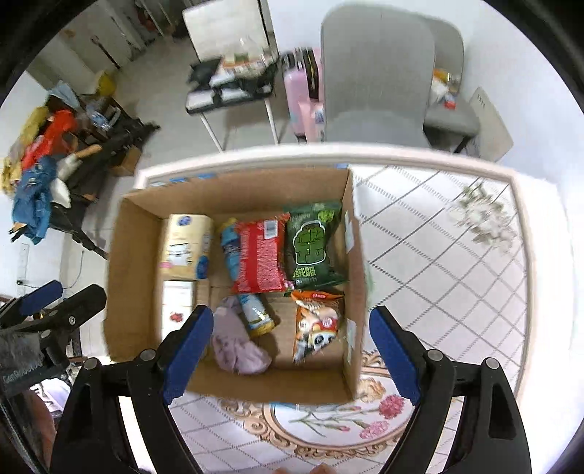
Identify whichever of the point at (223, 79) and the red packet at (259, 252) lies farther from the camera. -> the point at (223, 79)
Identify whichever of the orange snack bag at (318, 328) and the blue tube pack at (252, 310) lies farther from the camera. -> the blue tube pack
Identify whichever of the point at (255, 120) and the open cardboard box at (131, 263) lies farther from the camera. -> the point at (255, 120)
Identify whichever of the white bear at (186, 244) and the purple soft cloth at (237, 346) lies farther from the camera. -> the white bear
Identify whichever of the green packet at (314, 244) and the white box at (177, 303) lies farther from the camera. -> the white box
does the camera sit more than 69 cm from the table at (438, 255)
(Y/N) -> N
